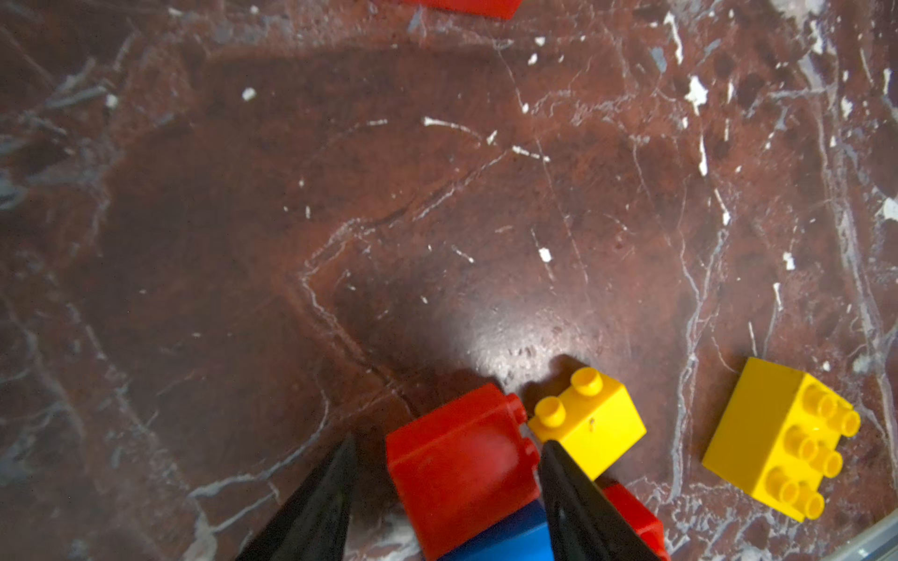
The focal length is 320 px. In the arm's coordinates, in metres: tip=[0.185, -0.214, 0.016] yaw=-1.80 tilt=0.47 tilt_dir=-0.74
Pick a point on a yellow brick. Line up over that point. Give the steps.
Yellow brick: at (787, 419)
Where the gripper would land: (445, 461)
Gap right in the image: about 0.129 m
Gap up in the image: about 0.000 m
Image right, in the arm's axes = (cos(yaw), sin(yaw)) = (cos(-1.80), sin(-1.80)) = (-0.227, -0.974)
Image up, in the arm's axes = (-sin(yaw), cos(yaw)) = (0.974, -0.227)
Move = gap right * image right + gap up * image up = 0.129 * (-0.227, -0.974) + 0.000 * (0.974, -0.227) = (-0.029, -0.126) m
New position = tip + move = (0.185, -0.214) + (-0.029, -0.126) = (0.156, -0.340) m
Length of the move = sqrt((-0.029)^2 + (-0.126)^2) = 0.129 m
Lined up already (within 0.02 m)? 0.129 >= 0.02, so no
